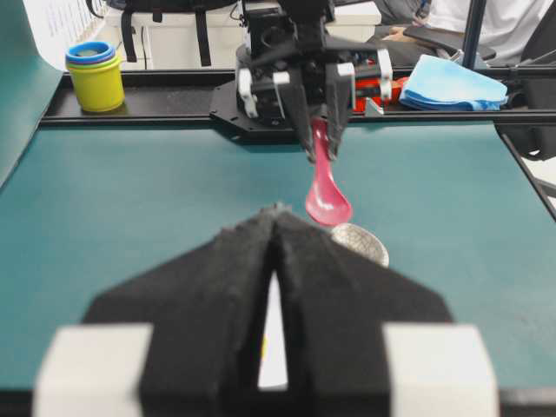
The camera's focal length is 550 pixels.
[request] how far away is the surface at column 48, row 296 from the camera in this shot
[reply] 49.6cm
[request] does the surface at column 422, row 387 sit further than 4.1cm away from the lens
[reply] Yep
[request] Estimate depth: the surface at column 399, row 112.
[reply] 77.5cm
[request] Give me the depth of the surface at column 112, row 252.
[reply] 54.4cm
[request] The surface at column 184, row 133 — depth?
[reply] 73.9cm
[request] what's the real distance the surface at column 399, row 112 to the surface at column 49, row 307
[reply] 52.3cm
